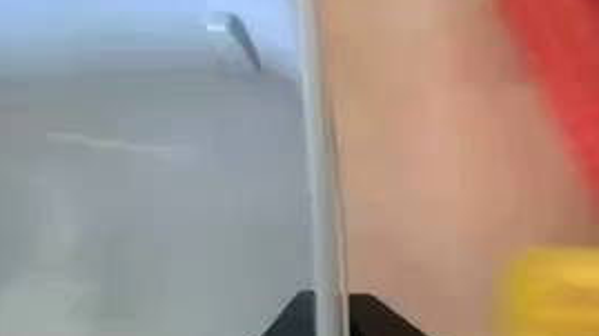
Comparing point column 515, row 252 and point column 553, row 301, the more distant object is point column 515, row 252.
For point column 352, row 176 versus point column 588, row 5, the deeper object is point column 352, row 176.
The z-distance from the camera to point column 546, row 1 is 198 millimeters.
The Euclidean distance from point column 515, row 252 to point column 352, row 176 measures 53 millimeters.
